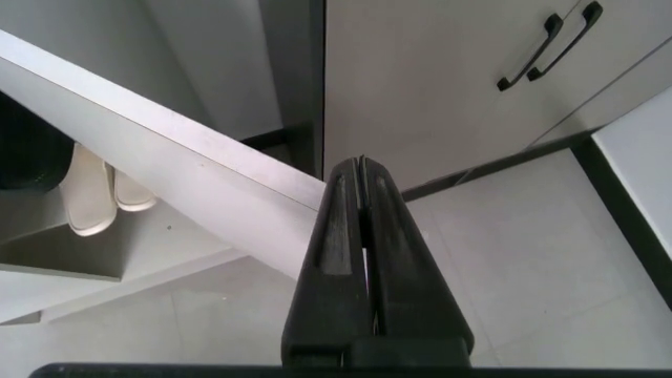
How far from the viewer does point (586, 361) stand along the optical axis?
96.4 centimetres

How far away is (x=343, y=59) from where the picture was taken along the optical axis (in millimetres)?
324

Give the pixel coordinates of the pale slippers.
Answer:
(98,189)

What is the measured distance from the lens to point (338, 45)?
11.96 inches

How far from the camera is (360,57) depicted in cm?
32.9

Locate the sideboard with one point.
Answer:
(442, 74)

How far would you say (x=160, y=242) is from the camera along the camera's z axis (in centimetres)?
84.5

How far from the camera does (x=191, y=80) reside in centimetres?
74.9

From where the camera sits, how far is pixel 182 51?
667 millimetres

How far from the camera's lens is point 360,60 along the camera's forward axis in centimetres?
33.4
